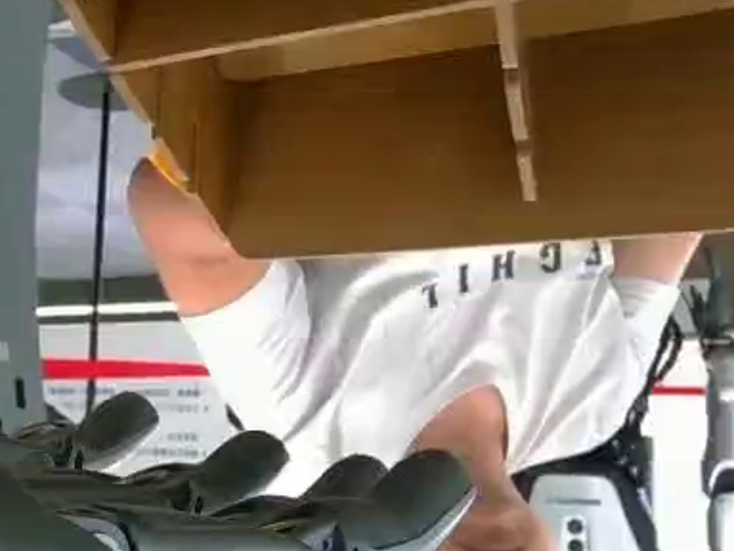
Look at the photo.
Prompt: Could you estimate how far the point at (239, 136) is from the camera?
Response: 10.9 in

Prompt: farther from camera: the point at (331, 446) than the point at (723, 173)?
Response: yep

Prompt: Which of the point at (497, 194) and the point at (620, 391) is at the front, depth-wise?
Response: the point at (497, 194)

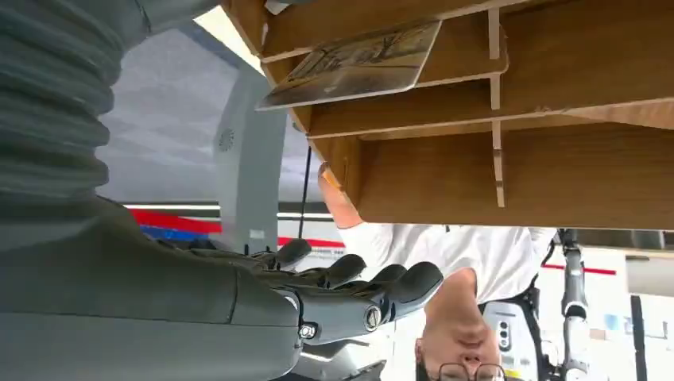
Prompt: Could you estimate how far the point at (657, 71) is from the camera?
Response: 5.1 in

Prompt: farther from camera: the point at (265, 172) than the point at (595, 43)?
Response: yep

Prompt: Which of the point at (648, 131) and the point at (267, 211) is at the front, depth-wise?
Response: the point at (648, 131)

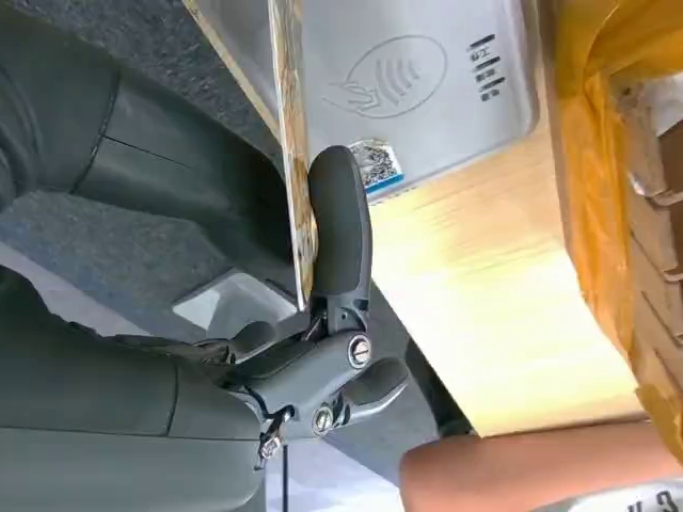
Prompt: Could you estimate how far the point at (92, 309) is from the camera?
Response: 59.8 in

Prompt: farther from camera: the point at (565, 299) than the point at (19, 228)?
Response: nope

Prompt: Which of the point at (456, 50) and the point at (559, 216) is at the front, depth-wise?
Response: the point at (456, 50)

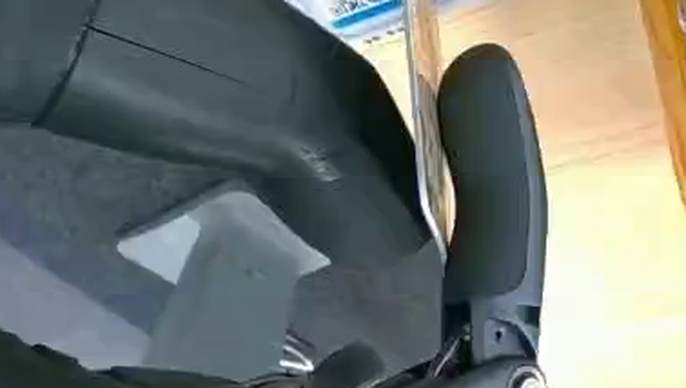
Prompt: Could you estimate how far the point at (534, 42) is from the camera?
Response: 10.4 in

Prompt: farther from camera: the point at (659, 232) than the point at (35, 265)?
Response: nope

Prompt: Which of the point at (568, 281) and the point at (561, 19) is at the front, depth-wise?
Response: the point at (561, 19)

